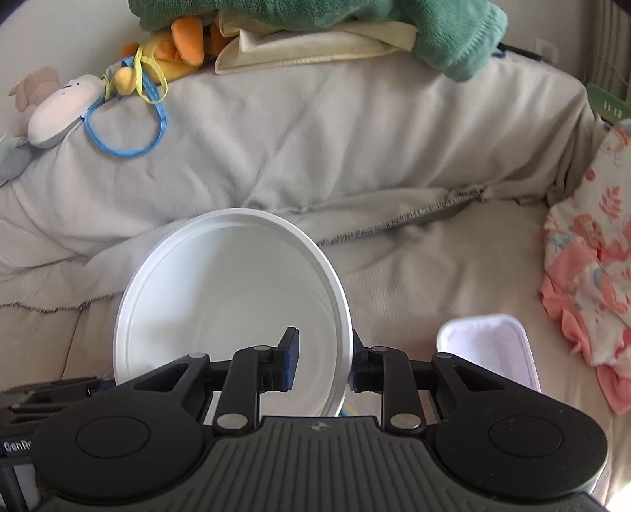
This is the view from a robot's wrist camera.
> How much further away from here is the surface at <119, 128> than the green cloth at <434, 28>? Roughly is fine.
About 12 centimeters.
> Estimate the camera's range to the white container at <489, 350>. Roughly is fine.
Close to 31 centimeters.
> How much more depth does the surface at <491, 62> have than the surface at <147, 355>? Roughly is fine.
Roughly 20 centimeters farther from the camera.
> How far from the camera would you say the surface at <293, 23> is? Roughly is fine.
It's about 28 centimeters away.
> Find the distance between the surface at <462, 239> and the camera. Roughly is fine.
Looks like 43 centimeters.
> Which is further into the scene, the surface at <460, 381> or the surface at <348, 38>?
The surface at <348, 38> sits farther back.
